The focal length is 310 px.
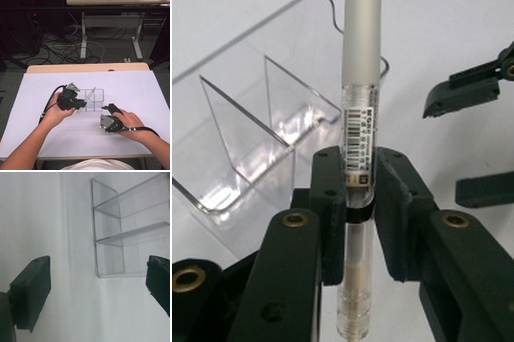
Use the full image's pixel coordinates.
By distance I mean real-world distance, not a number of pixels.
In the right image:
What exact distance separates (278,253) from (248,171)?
0.174m

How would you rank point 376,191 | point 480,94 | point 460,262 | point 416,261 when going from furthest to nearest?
point 480,94 > point 376,191 > point 416,261 > point 460,262

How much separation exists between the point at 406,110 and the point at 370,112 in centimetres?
19.5

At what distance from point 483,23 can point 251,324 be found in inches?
16.07

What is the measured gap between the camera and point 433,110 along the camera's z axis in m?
0.173

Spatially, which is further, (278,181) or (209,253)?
(209,253)

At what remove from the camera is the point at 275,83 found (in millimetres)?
195

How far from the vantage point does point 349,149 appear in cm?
9.9

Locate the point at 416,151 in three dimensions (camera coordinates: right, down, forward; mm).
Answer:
(62, -16, 264)

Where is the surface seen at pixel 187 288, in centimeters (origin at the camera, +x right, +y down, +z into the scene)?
(-2.9, 2.2, 5.7)

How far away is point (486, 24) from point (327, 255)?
377 millimetres

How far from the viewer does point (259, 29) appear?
159 mm

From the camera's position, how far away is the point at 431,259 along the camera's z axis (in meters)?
0.076

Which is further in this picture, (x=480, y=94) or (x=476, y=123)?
(x=476, y=123)

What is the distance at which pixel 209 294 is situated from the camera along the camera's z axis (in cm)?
5.5

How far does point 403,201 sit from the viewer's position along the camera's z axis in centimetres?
8.4

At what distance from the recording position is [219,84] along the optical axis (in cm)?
15.7
